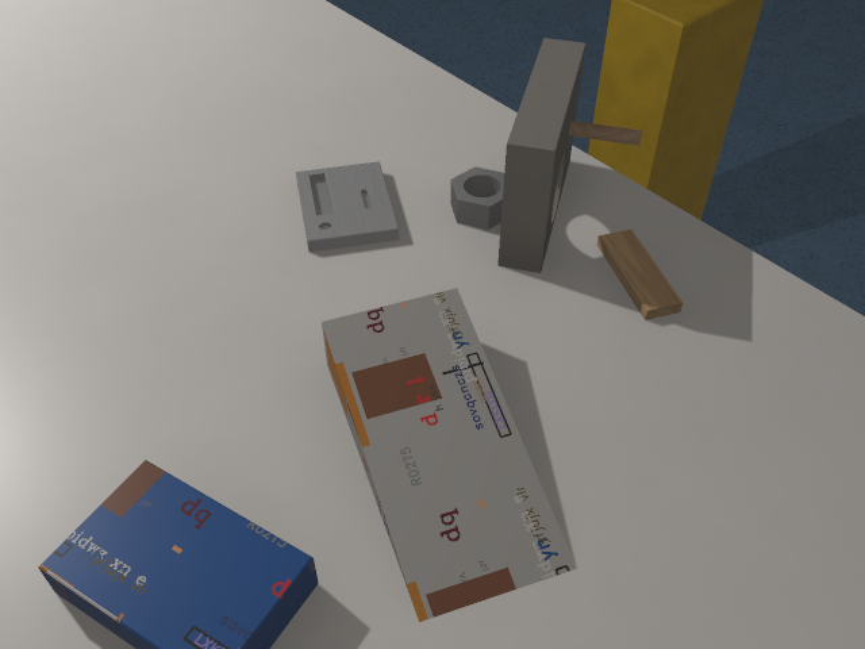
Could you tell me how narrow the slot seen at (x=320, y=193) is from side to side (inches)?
0.4
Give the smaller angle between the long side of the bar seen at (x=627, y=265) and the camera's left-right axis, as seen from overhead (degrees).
74
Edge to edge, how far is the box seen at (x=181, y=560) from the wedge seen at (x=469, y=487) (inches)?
1.5
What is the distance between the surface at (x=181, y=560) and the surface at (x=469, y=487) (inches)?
5.5
